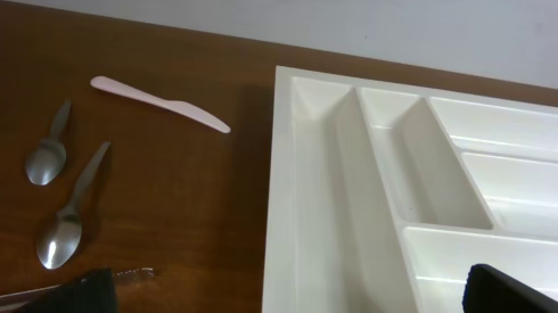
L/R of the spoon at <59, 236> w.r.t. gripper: Left.
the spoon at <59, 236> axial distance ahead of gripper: 132 mm.
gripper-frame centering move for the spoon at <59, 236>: 161 mm to the left, 89 mm down.
